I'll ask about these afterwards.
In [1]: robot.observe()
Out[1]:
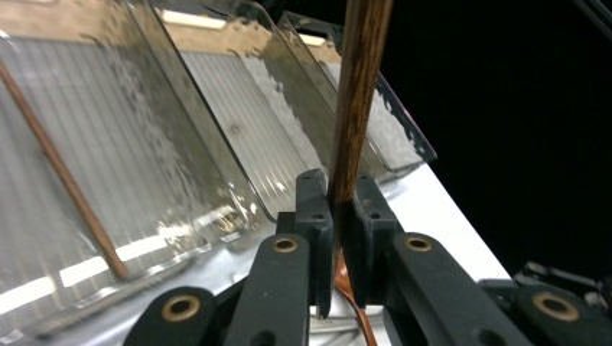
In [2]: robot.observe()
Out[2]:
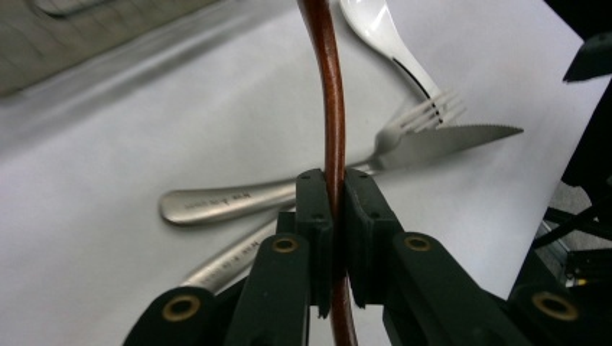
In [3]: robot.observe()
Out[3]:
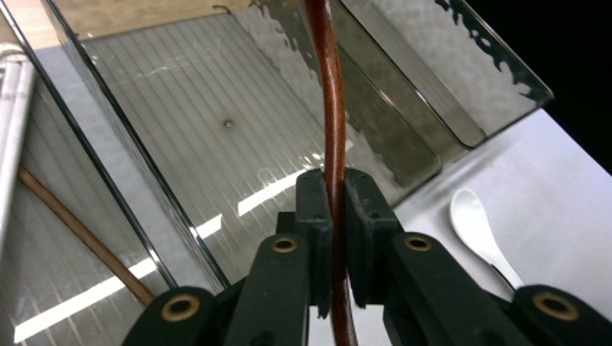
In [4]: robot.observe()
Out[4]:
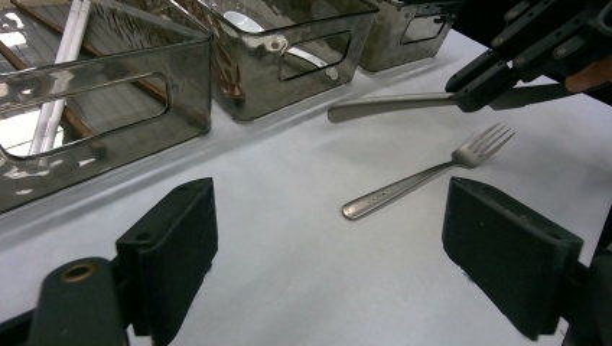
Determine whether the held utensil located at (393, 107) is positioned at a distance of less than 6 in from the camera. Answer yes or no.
no
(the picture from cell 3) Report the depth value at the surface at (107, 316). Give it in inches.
7.0
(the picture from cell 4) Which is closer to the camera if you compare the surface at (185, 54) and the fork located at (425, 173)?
surface at (185, 54)
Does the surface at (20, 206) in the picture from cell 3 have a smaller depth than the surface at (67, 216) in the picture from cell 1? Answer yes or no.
yes
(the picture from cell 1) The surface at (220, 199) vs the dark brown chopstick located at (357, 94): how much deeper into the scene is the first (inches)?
6.8
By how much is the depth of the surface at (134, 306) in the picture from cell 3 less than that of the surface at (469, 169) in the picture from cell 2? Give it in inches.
1.5
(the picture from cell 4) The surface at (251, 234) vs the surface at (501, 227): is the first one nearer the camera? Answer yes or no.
no
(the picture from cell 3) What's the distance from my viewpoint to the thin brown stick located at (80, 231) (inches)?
7.3
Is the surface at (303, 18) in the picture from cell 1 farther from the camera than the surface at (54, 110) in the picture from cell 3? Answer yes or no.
yes
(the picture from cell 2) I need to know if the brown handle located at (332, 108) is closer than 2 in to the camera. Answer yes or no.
no
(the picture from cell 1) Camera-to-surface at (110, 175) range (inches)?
9.9
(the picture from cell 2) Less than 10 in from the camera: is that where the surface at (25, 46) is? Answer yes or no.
yes
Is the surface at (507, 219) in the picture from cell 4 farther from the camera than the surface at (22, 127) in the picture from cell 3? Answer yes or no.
no
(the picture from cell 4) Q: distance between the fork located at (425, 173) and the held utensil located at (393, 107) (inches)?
2.5
